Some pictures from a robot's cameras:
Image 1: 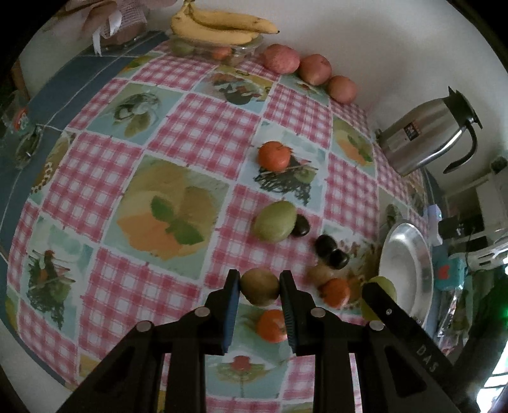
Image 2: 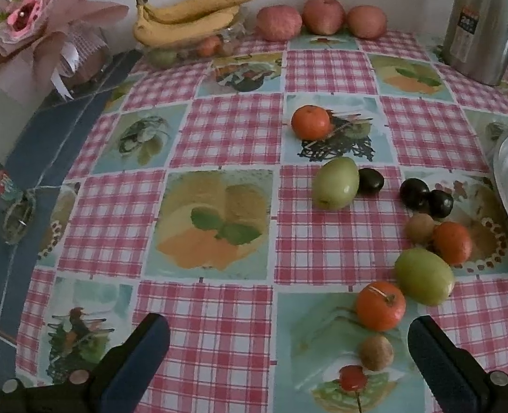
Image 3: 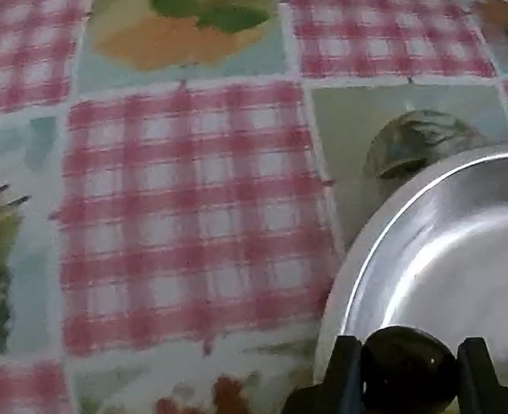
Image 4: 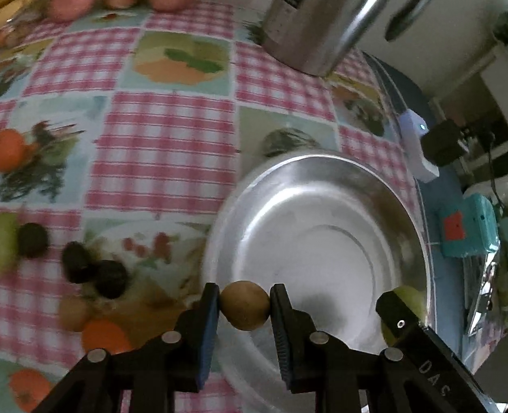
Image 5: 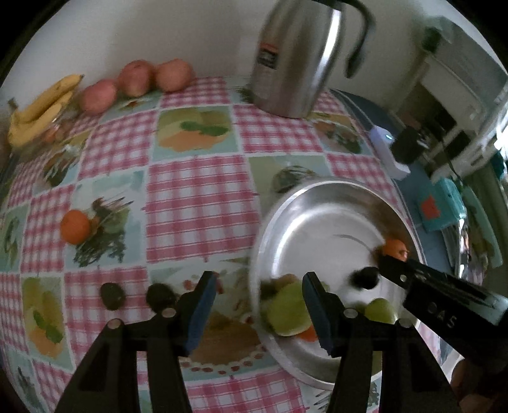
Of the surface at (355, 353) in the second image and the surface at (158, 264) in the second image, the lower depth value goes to the surface at (355, 353) in the second image.
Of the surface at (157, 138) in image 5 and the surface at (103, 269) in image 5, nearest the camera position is the surface at (103, 269) in image 5.
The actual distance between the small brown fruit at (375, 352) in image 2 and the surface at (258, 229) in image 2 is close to 14.1 cm.
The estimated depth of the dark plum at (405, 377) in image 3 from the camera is 10.9 cm.
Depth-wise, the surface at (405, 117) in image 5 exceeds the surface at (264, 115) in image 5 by 12.5 cm.
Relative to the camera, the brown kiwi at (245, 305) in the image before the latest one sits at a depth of 10.3 cm.
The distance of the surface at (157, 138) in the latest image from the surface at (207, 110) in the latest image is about 9.3 cm.
